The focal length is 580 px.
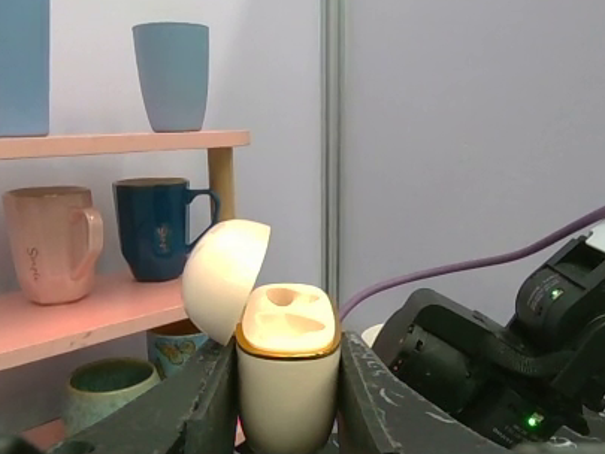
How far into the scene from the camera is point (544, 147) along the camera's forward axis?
0.825 meters

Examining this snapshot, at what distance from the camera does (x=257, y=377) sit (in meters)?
0.115

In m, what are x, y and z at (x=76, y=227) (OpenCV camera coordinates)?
(-0.214, 0.001, 0.549)

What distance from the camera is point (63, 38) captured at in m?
0.708

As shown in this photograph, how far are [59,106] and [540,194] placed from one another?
2.142 ft

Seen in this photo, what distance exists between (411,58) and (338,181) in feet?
0.809

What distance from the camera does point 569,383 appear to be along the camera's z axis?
32.0 cm

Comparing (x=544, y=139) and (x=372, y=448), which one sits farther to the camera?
(x=544, y=139)

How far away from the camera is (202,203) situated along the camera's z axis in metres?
0.774

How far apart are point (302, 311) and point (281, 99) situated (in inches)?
35.02

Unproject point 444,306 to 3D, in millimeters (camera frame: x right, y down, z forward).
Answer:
(83, 47, 339)

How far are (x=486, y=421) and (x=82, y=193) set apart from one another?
0.415 metres

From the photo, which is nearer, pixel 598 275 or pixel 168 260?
pixel 598 275

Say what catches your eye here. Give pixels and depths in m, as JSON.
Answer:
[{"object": "charging case", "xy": [287, 369], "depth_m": 0.113}]

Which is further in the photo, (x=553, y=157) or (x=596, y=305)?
(x=553, y=157)

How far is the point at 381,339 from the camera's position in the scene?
1.213 ft

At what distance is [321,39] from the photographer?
40.68 inches

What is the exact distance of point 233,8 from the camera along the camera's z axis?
89.1 centimetres
